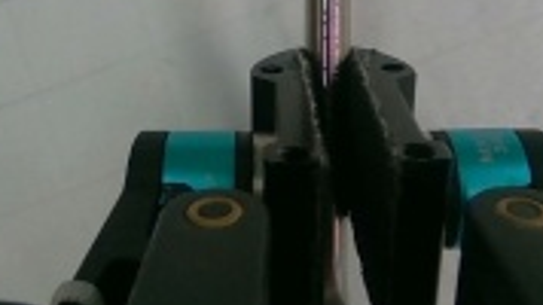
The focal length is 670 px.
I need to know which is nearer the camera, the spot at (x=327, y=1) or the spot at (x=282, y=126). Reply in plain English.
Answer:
Weighing the spot at (x=327, y=1) against the spot at (x=282, y=126) for camera distance, the nearer is the spot at (x=282, y=126).
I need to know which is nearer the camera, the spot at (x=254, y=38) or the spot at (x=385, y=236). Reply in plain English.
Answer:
Weighing the spot at (x=254, y=38) against the spot at (x=385, y=236) for camera distance, the nearer is the spot at (x=385, y=236).
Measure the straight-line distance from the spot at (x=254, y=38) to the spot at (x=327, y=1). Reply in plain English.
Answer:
The straight-line distance between the spot at (x=254, y=38) and the spot at (x=327, y=1) is 2.4 cm.
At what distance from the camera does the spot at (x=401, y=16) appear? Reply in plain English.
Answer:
Seen from the camera, the spot at (x=401, y=16) lies at a depth of 12.4 cm.
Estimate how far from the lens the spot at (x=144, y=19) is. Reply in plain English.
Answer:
Along the camera's viewing axis, the spot at (x=144, y=19) is 12.5 cm out.
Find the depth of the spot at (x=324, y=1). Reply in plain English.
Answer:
The spot at (x=324, y=1) appears at a camera distance of 10.5 cm.
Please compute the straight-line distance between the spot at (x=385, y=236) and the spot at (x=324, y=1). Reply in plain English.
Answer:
The spot at (x=385, y=236) and the spot at (x=324, y=1) are 4.2 cm apart.
